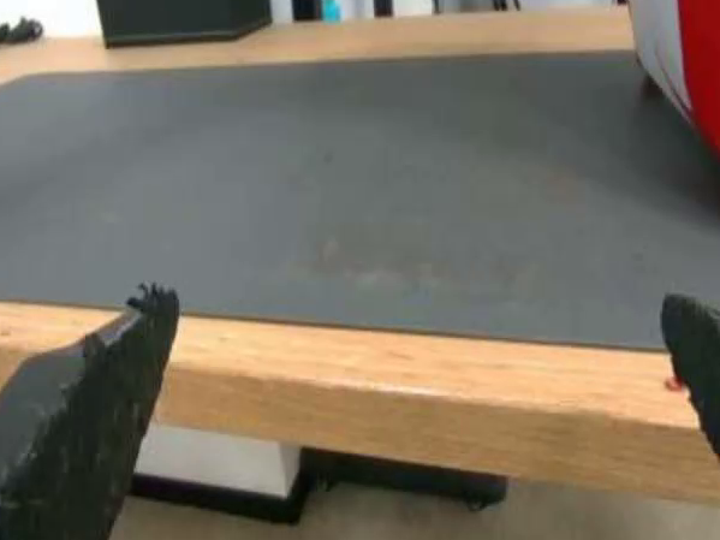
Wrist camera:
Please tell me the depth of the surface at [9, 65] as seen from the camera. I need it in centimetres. Roughly 79.7 cm.
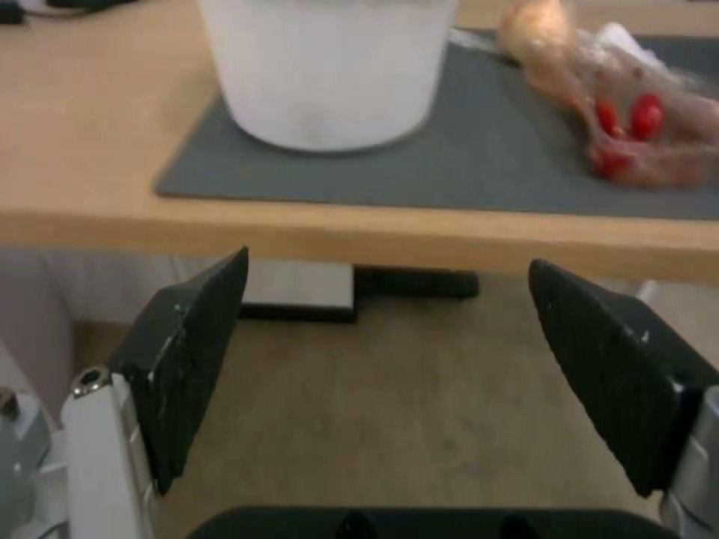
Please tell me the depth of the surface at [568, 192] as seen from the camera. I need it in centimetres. Roughly 25.7 cm.
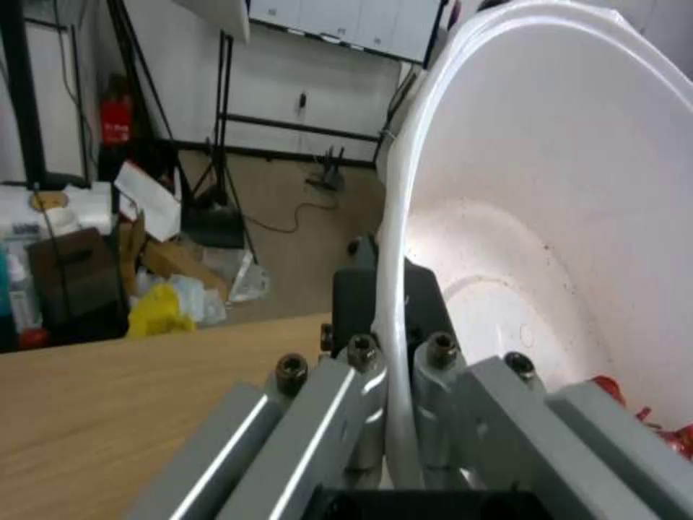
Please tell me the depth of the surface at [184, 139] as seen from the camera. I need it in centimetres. Roughly 260.8 cm.
